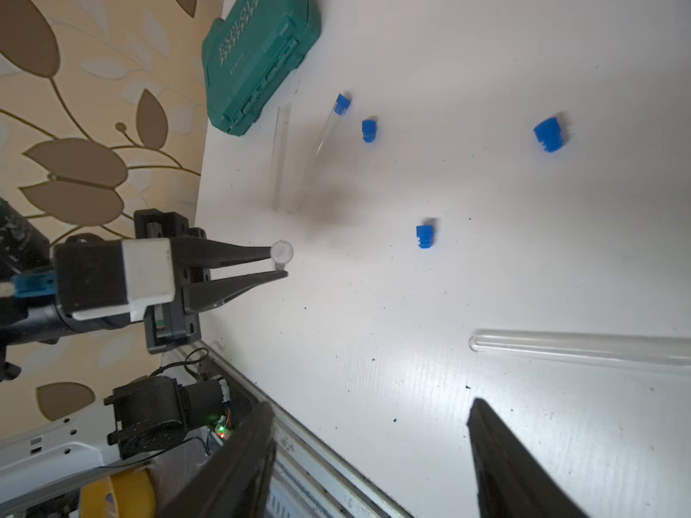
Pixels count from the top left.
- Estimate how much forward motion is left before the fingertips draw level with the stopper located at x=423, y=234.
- approx. 195 mm
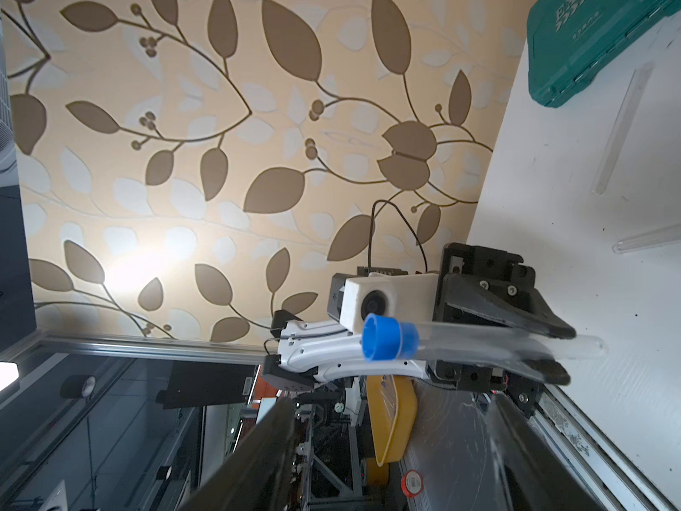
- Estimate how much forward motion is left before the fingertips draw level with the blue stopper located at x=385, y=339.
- approx. 23 mm
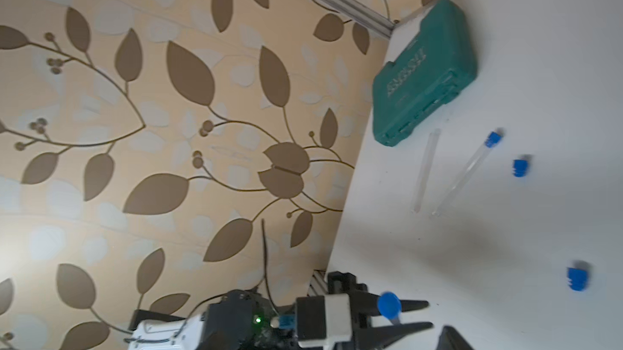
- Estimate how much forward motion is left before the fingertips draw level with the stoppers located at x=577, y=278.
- approx. 165 mm
